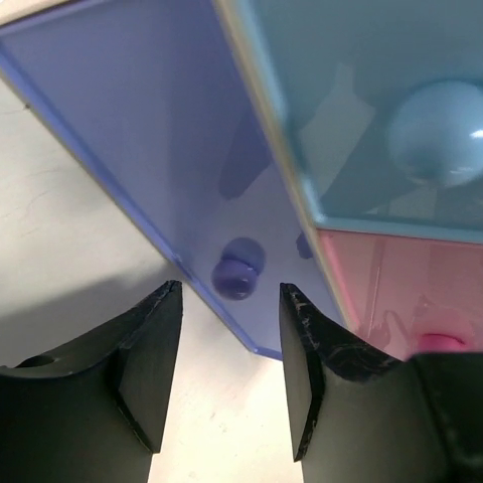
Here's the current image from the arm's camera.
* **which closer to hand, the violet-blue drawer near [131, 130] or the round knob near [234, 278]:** The round knob
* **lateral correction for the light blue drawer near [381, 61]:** Right
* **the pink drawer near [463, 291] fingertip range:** 8 centimeters
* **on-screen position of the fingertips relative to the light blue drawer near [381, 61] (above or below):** Below
